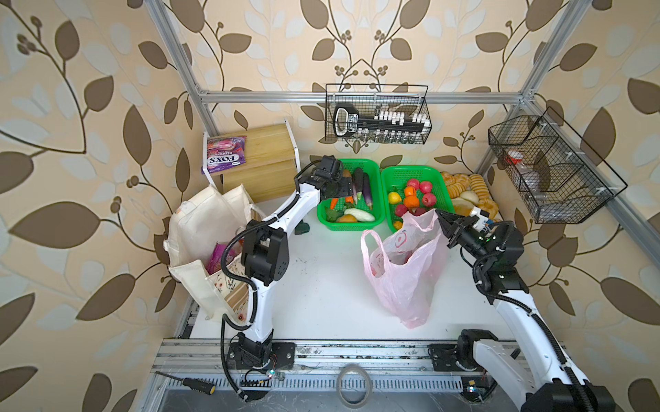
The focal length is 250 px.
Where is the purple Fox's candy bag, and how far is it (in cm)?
(224, 152), 81.4 cm
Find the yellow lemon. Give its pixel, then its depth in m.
(394, 198), 1.080 m
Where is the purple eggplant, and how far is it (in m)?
(367, 192), 1.126 m
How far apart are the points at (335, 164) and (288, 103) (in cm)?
38.3
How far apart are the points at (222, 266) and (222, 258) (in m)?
0.018
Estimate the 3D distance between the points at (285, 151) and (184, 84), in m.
0.436
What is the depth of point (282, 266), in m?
0.577
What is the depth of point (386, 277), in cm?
67.9
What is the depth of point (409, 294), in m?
0.696
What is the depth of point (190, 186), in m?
0.909
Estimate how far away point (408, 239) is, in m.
0.810
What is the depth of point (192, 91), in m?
0.902
